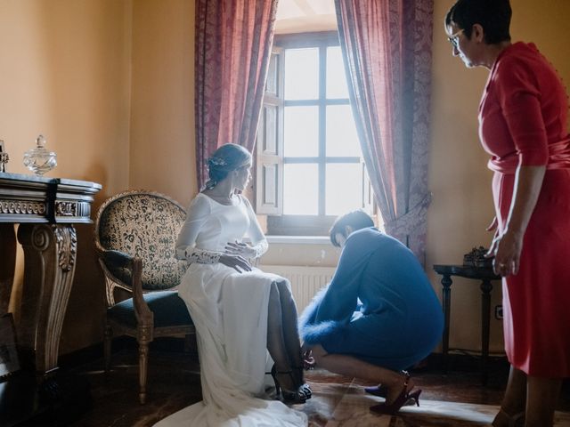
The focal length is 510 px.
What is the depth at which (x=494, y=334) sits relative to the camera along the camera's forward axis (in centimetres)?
331

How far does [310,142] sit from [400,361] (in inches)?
85.1

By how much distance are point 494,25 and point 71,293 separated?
277 centimetres

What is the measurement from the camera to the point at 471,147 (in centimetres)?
337

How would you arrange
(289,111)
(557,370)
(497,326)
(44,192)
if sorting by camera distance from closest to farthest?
(557,370) → (44,192) → (497,326) → (289,111)

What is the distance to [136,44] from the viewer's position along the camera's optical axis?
392 cm

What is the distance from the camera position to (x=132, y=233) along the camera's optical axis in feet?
10.5

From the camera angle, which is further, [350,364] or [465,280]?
[465,280]

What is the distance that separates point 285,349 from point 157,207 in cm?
138

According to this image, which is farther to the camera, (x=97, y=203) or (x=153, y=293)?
(x=97, y=203)

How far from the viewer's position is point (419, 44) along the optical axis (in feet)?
10.9

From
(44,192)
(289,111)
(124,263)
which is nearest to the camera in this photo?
(44,192)

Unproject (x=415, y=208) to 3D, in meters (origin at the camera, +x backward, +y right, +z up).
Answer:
(-3.32, 0.84, 0.03)

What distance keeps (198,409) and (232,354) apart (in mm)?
288

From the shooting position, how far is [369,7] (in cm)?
341

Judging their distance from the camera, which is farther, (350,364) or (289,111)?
(289,111)

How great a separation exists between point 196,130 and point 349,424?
230 cm

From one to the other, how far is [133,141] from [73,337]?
152 cm

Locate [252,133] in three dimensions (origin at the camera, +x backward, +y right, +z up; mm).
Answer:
(-3605, -228, 560)

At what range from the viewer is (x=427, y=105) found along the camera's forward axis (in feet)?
10.9

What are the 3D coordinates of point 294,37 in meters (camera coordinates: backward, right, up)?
(-4.11, 0.07, 1.41)

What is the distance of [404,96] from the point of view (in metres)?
3.38

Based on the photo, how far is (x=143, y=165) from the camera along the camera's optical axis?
3.90 m
